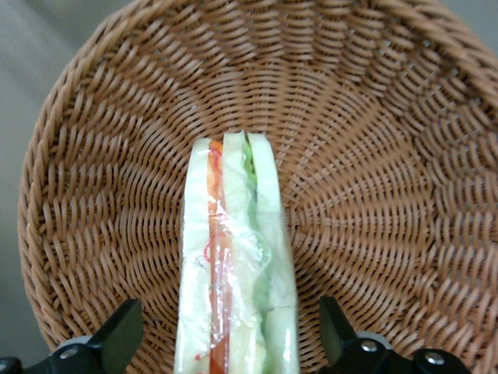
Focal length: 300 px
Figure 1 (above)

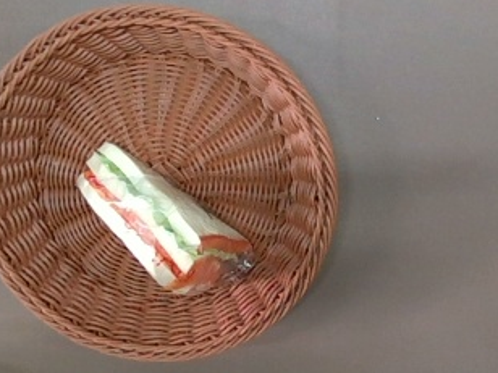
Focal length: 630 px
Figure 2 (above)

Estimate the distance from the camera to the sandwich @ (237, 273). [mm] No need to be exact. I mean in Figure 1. 127 mm.
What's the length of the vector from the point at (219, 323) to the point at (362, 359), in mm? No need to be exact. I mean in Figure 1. 52 mm.
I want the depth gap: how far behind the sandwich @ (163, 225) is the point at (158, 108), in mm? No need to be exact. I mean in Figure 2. 71 mm.
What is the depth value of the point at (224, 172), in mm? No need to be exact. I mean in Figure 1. 163 mm.
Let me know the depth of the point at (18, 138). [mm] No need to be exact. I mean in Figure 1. 238 mm.
